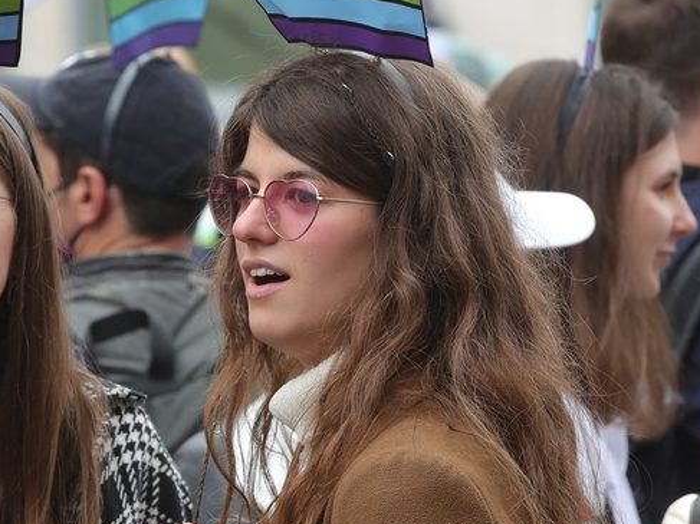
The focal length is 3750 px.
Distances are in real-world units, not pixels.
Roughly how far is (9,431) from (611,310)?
196 centimetres

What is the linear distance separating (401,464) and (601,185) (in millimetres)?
3245

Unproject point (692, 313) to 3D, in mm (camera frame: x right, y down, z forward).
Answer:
(753, 114, 8294)

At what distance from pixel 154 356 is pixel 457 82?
2.76 meters

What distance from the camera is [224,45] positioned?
30.9 metres

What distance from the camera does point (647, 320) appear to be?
7.74m

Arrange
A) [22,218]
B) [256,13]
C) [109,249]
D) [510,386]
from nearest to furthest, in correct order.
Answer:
[510,386]
[22,218]
[109,249]
[256,13]

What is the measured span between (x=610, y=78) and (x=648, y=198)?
0.31m

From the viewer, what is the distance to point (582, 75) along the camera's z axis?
26.1 ft

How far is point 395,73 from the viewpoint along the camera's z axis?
5232 mm

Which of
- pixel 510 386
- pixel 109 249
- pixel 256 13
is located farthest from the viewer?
pixel 256 13

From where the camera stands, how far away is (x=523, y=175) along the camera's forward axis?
7.80 m

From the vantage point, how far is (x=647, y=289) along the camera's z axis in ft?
25.1

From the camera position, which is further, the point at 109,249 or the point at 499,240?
the point at 109,249

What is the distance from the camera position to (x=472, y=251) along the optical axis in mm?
5160

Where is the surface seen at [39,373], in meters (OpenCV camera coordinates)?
(-0.50, 0.18, 6.06)

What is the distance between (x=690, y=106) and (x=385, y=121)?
13.7ft

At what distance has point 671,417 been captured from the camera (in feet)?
26.0

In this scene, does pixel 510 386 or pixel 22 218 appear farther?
pixel 22 218

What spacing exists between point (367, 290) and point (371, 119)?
0.23 metres

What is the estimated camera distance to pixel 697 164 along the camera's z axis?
9.09m

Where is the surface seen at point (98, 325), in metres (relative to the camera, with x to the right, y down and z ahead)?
(-0.54, 0.14, 8.10)

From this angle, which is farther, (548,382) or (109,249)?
(109,249)
